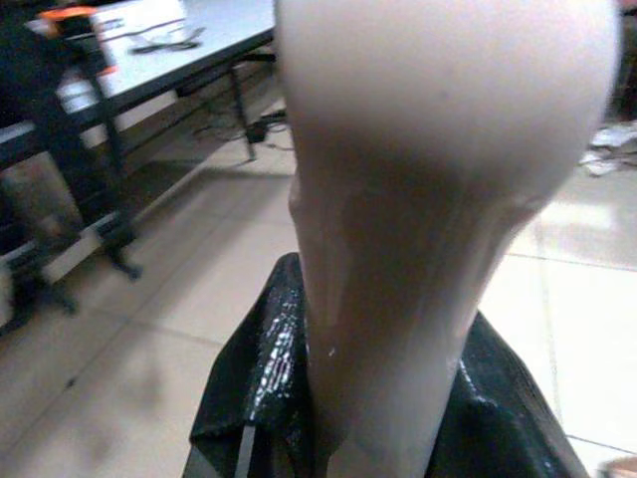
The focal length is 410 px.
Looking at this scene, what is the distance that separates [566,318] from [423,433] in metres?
1.04

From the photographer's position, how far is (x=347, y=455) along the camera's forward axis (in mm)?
61

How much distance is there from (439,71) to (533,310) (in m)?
1.04

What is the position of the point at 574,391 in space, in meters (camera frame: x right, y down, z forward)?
(0.497, 0.300, 0.798)

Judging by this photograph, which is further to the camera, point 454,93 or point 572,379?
point 572,379

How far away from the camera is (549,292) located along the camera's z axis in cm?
98.8

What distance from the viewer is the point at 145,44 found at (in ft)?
2.24

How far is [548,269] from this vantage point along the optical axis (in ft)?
3.44

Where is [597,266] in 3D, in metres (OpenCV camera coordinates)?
(0.705, 0.068, 1.036)

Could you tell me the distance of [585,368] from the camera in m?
0.83

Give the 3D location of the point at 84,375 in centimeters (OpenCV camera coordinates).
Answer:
(-54.2, 30.9, 91.7)

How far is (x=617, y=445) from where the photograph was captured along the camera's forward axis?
0.72m

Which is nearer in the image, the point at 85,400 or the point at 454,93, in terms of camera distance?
the point at 454,93

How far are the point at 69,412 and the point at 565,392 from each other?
3.348 ft

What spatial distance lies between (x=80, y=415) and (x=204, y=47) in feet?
2.54

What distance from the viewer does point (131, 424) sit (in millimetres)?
825

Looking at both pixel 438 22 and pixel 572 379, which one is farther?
pixel 572 379

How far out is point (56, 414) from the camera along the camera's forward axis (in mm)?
853

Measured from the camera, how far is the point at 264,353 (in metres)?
0.06

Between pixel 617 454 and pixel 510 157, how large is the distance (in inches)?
35.94
